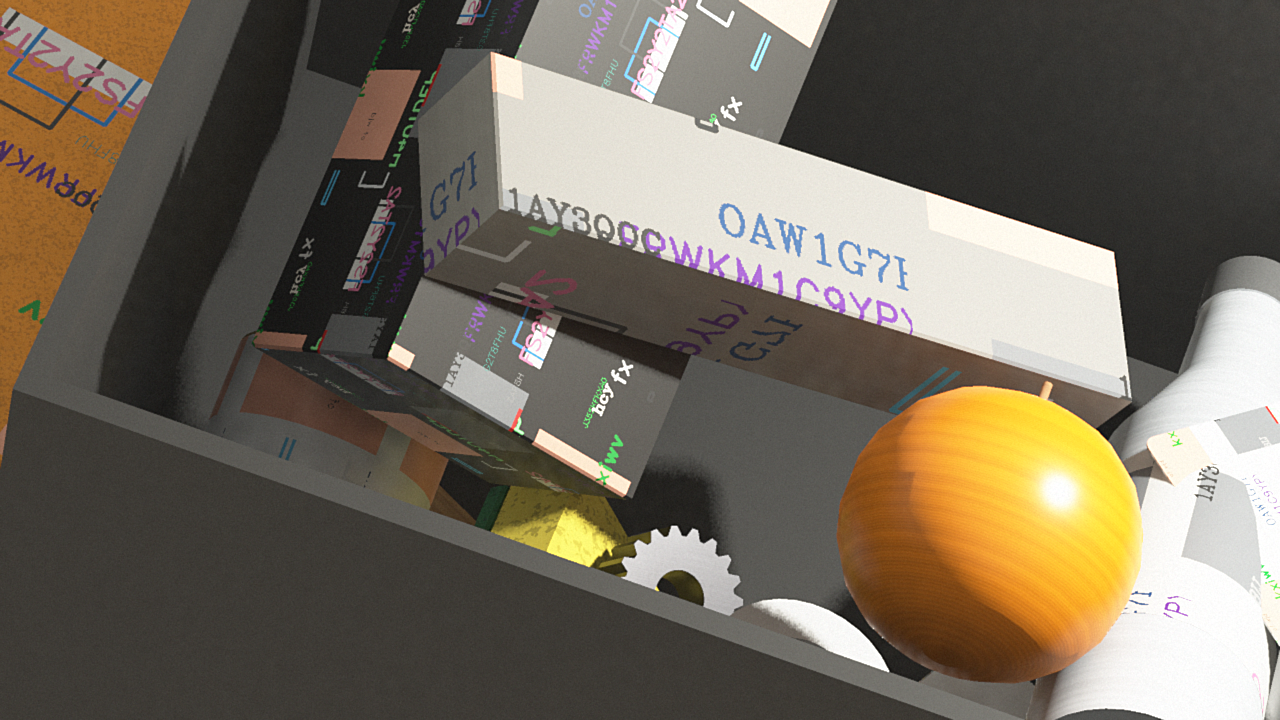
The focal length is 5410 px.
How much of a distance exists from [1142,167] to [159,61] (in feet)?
1.001

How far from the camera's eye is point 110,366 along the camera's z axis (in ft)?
4.679

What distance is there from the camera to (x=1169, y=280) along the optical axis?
63.63 inches

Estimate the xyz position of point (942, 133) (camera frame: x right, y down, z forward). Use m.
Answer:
(0.089, -0.067, 1.594)

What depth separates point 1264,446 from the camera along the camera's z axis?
146.6 cm

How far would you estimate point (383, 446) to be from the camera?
1.476 meters

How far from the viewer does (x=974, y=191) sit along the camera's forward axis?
1.610 metres

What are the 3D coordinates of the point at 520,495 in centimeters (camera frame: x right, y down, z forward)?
(-3.3, 3.8, 150.4)

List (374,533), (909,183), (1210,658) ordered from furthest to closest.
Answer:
1. (909,183)
2. (1210,658)
3. (374,533)

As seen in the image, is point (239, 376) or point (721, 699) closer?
point (721, 699)

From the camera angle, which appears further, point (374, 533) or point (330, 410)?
point (330, 410)

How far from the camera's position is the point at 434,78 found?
1.417 meters

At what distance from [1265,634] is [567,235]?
219 mm

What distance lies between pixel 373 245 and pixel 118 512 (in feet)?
0.368

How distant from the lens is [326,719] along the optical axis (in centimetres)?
138.1

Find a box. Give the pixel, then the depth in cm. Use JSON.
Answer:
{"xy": [755, 250], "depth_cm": 139.7}

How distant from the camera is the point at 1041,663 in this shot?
1375mm

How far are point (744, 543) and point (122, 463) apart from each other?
310 mm
